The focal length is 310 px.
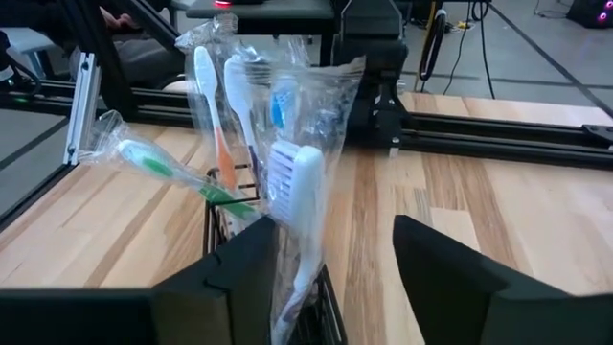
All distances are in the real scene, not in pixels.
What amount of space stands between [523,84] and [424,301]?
302.4 centimetres

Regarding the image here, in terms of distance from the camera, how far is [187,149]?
435 millimetres

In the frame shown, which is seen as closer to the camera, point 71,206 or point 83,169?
point 71,206

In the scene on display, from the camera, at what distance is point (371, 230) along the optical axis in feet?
1.086

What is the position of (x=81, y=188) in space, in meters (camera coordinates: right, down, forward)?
(-0.275, 0.019, 0.376)

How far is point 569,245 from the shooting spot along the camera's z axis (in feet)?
1.034

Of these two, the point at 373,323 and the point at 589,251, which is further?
the point at 589,251

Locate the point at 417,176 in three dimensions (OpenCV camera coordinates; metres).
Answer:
(0.141, 0.005, 0.395)

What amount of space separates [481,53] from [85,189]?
11.208 feet

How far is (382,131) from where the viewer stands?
42.2cm

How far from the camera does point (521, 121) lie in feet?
1.615

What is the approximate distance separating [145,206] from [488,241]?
37.7 cm

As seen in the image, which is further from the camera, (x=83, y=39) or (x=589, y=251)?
(x=83, y=39)

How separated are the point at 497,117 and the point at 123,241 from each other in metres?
0.555

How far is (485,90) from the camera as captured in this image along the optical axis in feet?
7.747

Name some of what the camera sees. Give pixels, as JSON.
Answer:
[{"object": "wrap", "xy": [283, 252]}]

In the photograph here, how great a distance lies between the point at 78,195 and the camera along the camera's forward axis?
0.366m

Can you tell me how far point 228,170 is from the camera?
244mm
